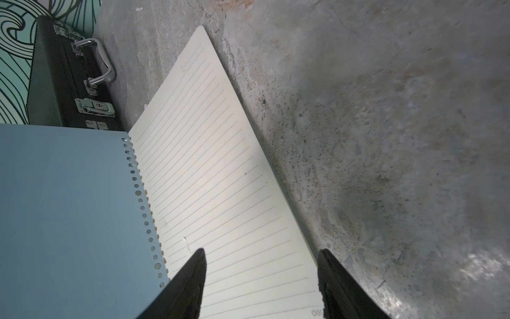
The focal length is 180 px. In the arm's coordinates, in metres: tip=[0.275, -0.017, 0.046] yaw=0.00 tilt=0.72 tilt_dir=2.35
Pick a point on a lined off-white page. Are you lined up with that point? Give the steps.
Lined off-white page: at (220, 208)
Spot straight below the gripper: (292, 232)
Gap right in the image ≈ -0.072 m
Gap up in the image ≈ 0.007 m
Image right, in the arm's axes = (cos(yaw), sin(yaw)) = (cos(0.00), sin(0.00)) = (1.000, 0.000)
Image up, in the arm's axes = (-sin(yaw), cos(yaw)) = (0.000, 1.000)
Move = gap right × image right + gap up × image up = -0.072 × (1.000, 0.000) + 0.007 × (0.000, 1.000) = (-0.072, 0.007) m
Target = tip + move = (0.275, -0.017) + (-0.072, 0.007) = (0.203, -0.010) m
Length of the move = √((-0.072)² + 0.007²) = 0.072 m
Lined up (within 0.02 m)? 0.072 ≥ 0.02, so no
